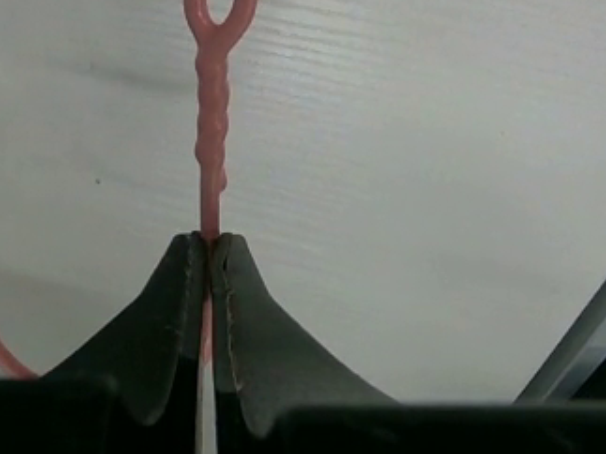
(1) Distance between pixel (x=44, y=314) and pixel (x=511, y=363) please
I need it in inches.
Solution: About 6.5 in.
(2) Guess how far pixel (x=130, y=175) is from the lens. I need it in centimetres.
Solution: I'd estimate 21.7 cm.
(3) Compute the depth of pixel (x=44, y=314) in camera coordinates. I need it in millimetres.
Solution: Approximately 260 mm.
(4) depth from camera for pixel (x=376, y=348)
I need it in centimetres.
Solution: About 26.6 cm.
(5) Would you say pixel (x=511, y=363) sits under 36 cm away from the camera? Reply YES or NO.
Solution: YES
